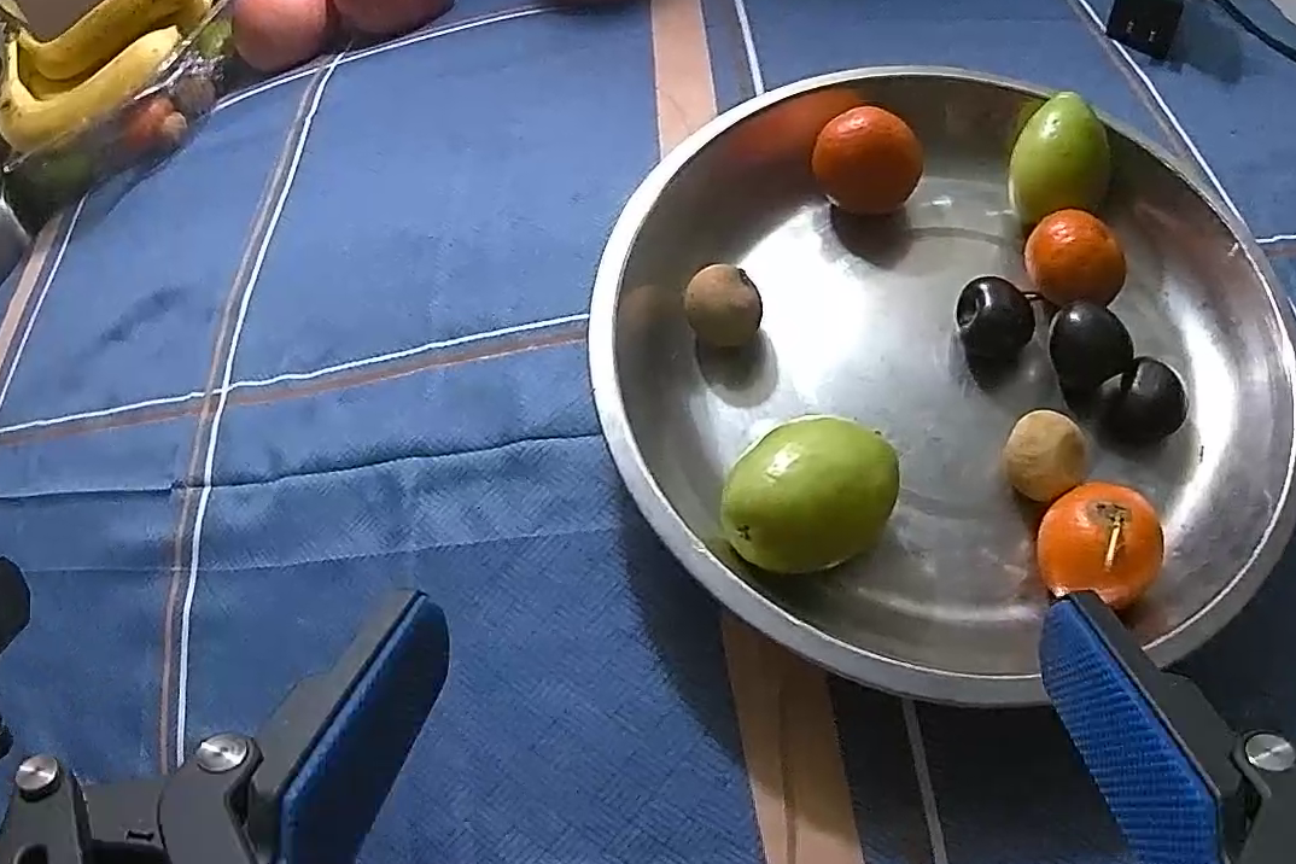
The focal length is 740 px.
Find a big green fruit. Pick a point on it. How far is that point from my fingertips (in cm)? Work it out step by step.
Where the fingertips would meet: pixel (745, 593), depth ~ 12.9 cm
Big green fruit: pixel (812, 494), depth ~ 17.6 cm
Ahead = object depth - fingertip depth = 17.6 - 12.9 = 4.7 cm
Right of the fingertips ~ 1.7 cm
Down from the fingertips ~ -1.1 cm
Total distance = sqrt(ahead**2 + right**2 + down**2) = sqrt(4.7**2 + 1.7**2 + (-1.1)**2) = 5.1 cm
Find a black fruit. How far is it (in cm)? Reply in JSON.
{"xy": [1087, 336], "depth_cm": 21.5}
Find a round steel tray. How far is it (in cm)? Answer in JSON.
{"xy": [939, 613], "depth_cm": 19.6}
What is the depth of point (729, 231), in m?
0.261
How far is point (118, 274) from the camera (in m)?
0.293
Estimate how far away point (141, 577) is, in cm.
20.8
